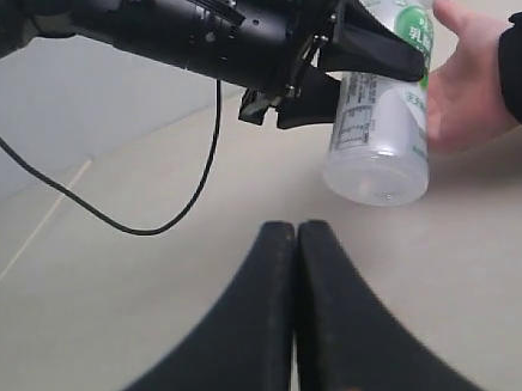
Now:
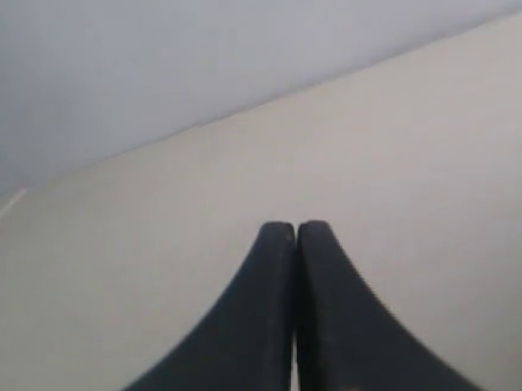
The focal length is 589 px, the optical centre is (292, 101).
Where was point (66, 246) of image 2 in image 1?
[129, 215]
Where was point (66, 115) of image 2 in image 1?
[118, 89]
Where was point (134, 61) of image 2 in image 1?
hidden
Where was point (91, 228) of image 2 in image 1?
[151, 196]
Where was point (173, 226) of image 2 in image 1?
[228, 190]
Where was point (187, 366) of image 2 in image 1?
on the gripper
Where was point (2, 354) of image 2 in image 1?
[78, 318]
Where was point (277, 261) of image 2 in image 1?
on the gripper
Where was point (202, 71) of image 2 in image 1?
hidden
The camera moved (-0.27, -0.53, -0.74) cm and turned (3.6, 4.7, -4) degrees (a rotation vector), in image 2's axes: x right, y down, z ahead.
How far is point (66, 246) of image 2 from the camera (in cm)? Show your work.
Match in image 1: (129, 215)
Lens distortion: small
With the camera's turn undone = (129, 215) rotated by (-3.6, -4.7, 4) degrees = (64, 244)
Shift in x = 64 - 66 = -2 px, too small to triangulate
Depth by eye: about 77.5 cm
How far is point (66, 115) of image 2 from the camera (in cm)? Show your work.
Match in image 1: (118, 89)
Lens distortion: small
With the camera's turn undone = (118, 89) rotated by (-3.6, -4.7, 4) degrees = (64, 112)
Shift in y = 112 - 115 = -3 px, too small to triangulate
Depth by eye: about 94.5 cm
